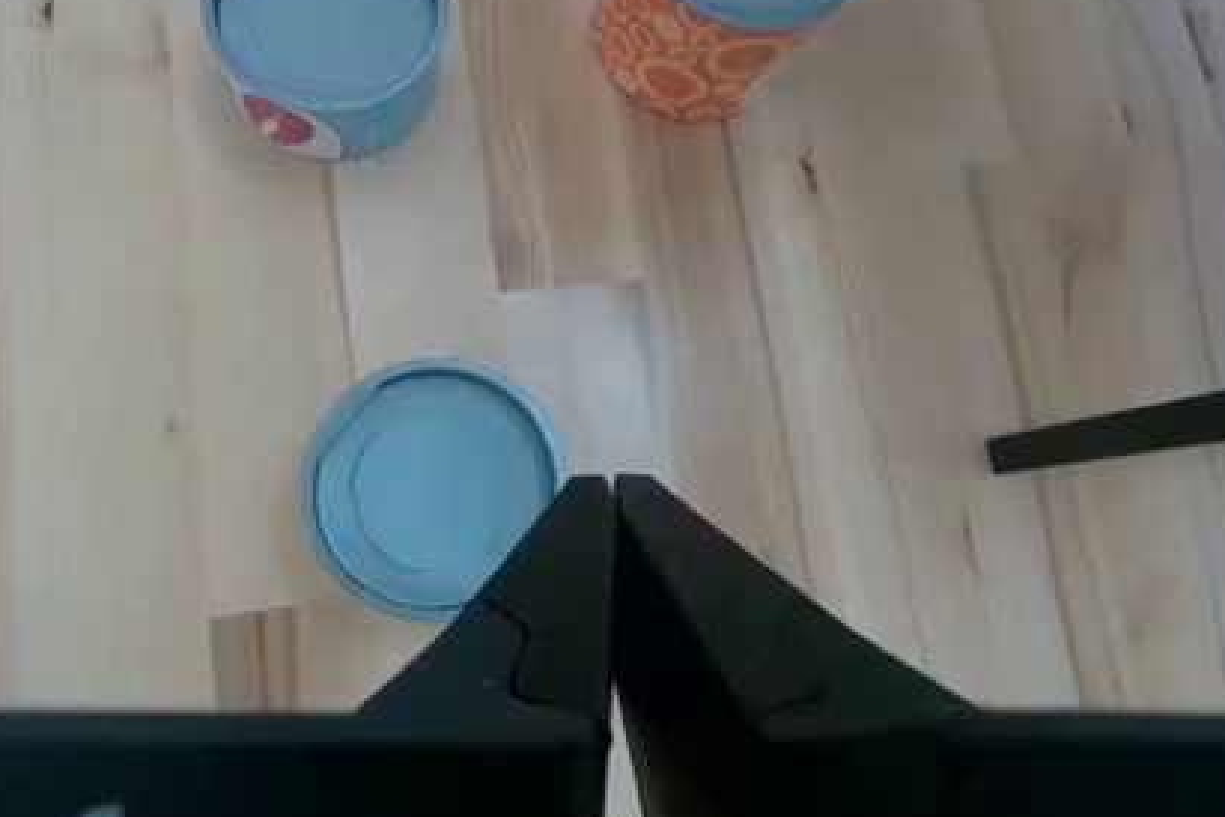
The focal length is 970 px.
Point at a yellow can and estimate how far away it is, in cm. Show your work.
Pixel: (433, 484)
Endpoints: (339, 583), (500, 379)
Span in the image = sqrt((500 - 339)^2 + (583 - 379)^2) = 260 px
Real span: about 6.4 cm
Depth = focal length * real span / span in the image = 970 * 6.4 / 260 = 23.9 cm
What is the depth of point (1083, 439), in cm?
26.3
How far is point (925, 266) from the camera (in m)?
0.302
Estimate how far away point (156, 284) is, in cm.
26.9
